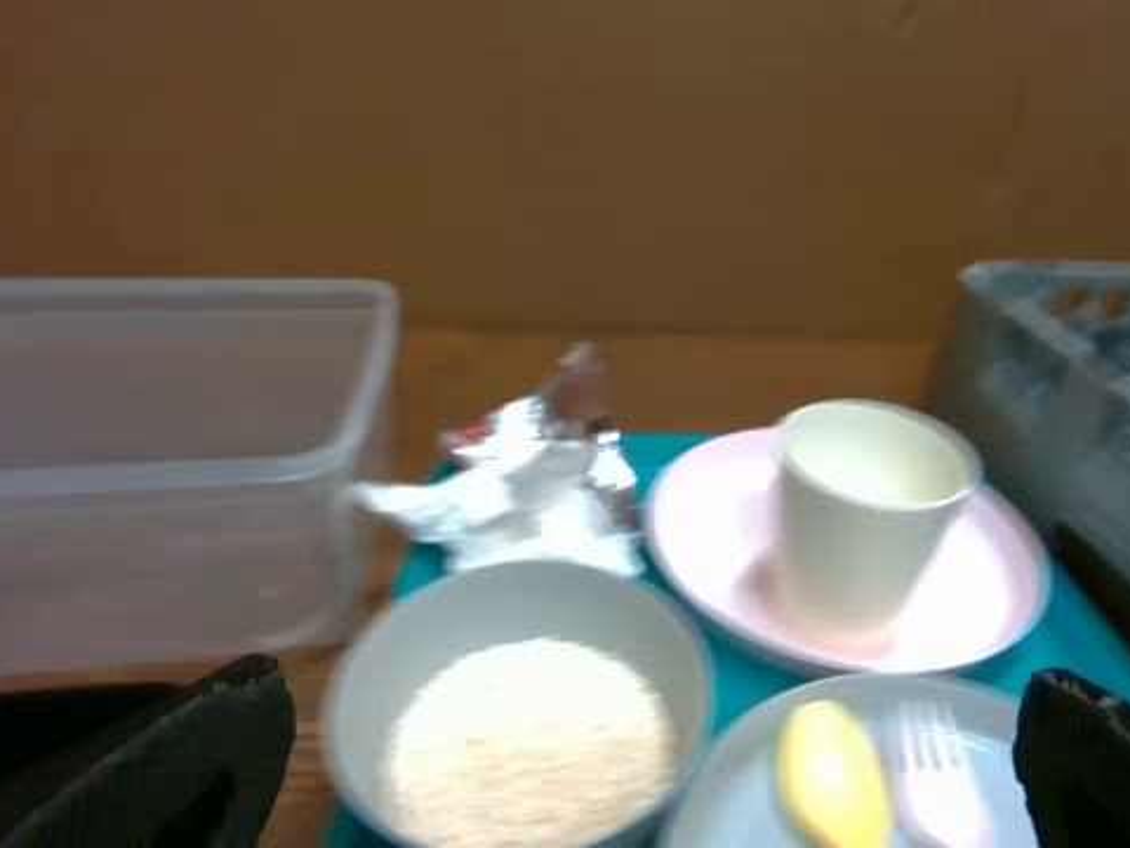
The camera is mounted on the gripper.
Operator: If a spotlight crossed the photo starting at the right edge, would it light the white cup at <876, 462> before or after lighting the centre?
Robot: Before.
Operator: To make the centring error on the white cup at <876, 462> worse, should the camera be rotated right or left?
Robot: Left.
